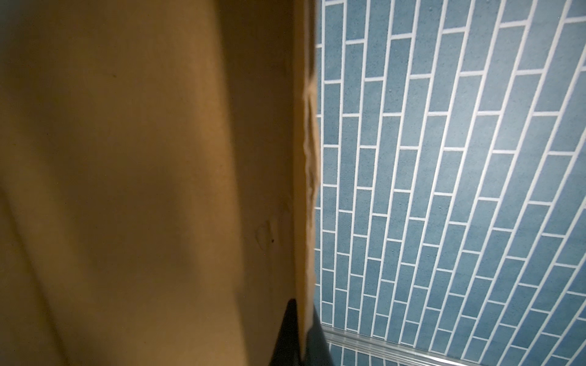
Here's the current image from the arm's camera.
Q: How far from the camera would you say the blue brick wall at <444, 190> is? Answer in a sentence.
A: Measured from the camera, the blue brick wall at <444, 190> is 44.7 centimeters away.
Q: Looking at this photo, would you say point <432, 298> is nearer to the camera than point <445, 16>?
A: No.
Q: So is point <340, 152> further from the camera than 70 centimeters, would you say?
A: No.
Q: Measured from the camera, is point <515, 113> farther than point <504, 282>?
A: No.
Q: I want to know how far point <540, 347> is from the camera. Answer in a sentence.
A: Point <540, 347> sits 51.3 centimeters from the camera.
